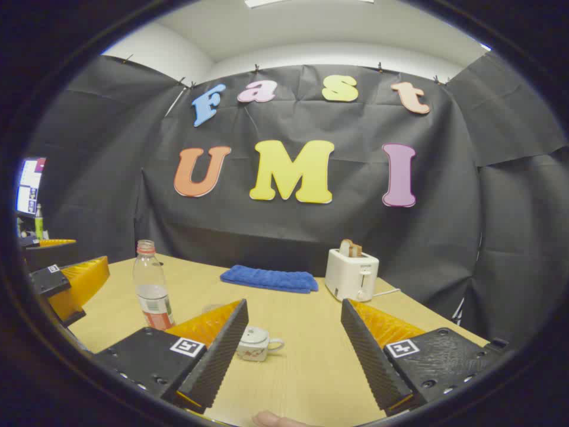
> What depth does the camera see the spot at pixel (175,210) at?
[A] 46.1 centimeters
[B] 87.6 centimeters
B
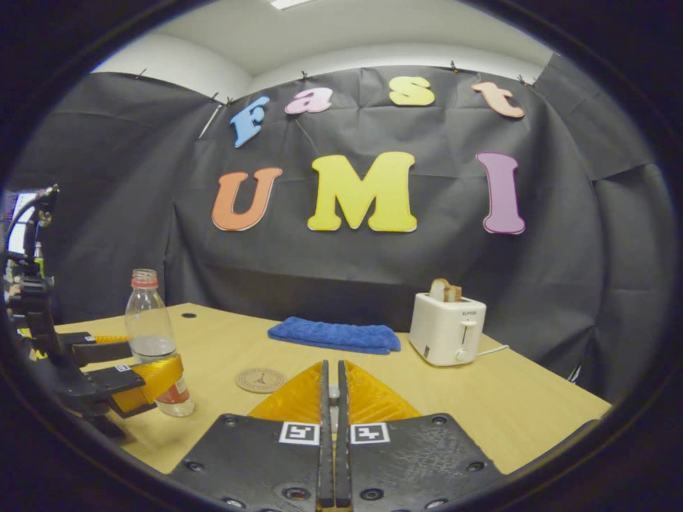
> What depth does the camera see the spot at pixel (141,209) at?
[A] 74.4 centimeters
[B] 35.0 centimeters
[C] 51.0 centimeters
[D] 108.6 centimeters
A
